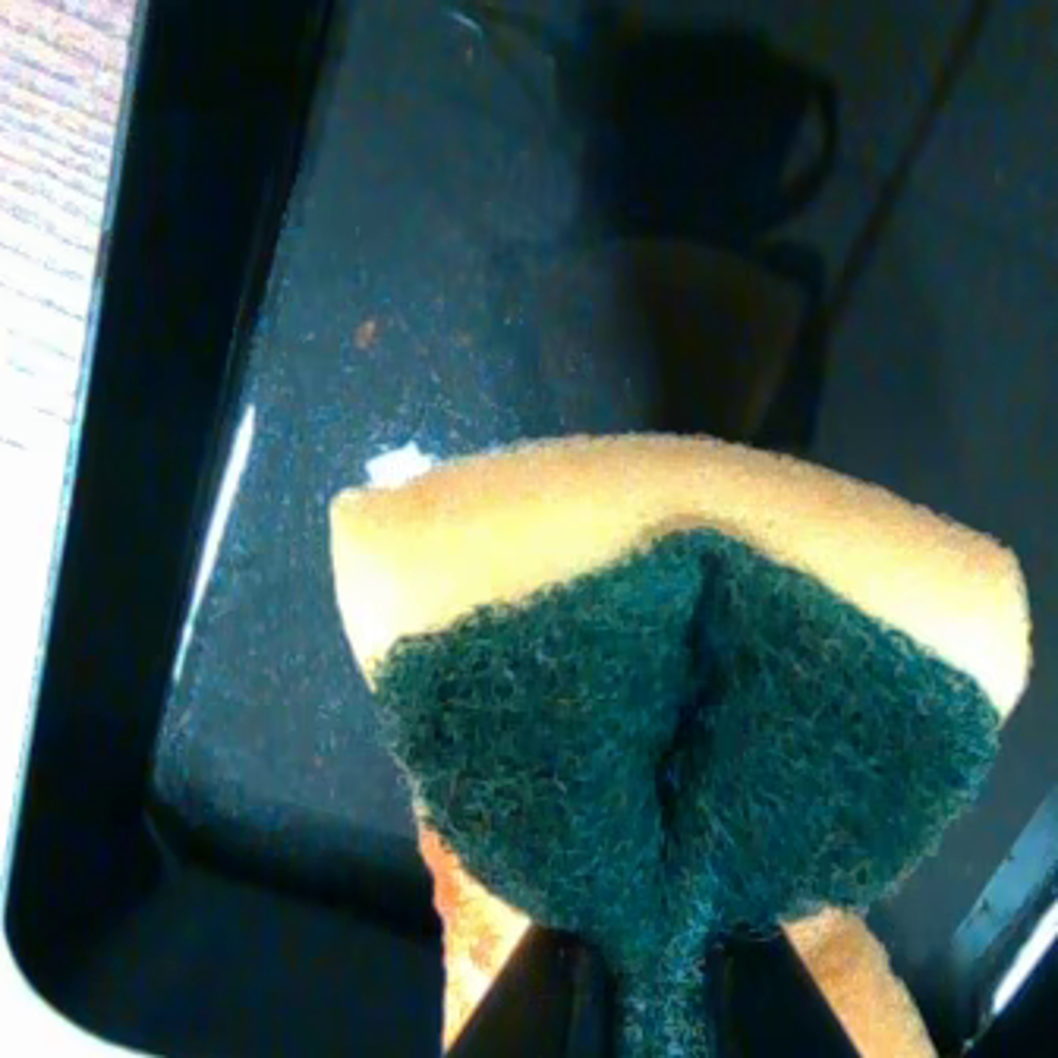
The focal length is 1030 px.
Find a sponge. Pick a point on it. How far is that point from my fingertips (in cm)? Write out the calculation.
Where the fingertips would meet: pixel (639, 931), depth ≈ 9.5 cm
Sponge: pixel (688, 643), depth ≈ 7.8 cm
Ahead = object depth - fingertip depth = 7.8 - 9.5 = -1.7 cm
Right of the fingertips ≈ 0.4 cm
Down from the fingertips ≈ -2.8 cm
Total distance = sqrt(ahead^2 + right^2 + down^2) = sqrt((-1.7)^2 + 0.4^2 + (-2.8)^2) = 3.3 cm
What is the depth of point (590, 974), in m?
0.07
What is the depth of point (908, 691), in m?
0.08
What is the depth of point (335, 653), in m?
0.18
